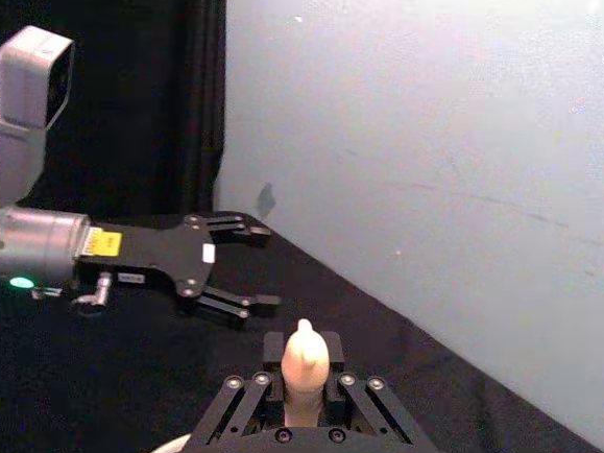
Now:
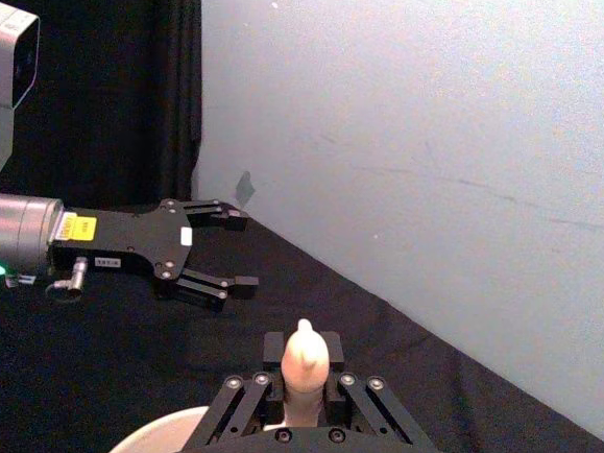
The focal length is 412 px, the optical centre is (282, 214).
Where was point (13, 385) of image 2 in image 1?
[37, 395]
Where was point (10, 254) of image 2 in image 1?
[39, 268]
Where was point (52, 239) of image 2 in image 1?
[78, 254]
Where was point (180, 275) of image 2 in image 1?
[202, 292]
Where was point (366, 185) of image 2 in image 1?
[388, 200]
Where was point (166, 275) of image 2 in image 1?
[188, 292]
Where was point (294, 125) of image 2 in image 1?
[316, 138]
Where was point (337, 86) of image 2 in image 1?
[360, 100]
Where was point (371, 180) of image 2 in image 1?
[394, 194]
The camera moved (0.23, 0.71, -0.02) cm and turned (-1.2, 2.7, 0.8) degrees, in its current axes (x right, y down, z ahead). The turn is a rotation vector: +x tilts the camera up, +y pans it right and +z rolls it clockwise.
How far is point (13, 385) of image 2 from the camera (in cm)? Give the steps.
Same point in image 1: (37, 395)
Lens distortion: small
With the camera's turn undone = (37, 395) rotated by (1.2, -2.7, -0.8) degrees = (15, 394)
Disparity in y = 394 - 385 = 9 px, too small to triangulate
Depth ≈ 32.9 cm
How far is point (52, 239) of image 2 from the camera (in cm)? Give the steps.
Same point in image 1: (78, 254)
Lens distortion: small
With the camera's turn undone = (78, 254) rotated by (1.2, -2.7, -0.8) degrees = (54, 249)
Disparity in y = 249 - 239 = 10 px
Pixels from centre = 249 - 214 = 35 px
Depth = (focal length * move down - pixels from centre * move ahead) / disparity = (412 * 0.71 - 35 * (-0.02)) / 10 = (292.52 - (-0.7)) / 10 = 293.22 / 10 = 29.3 cm
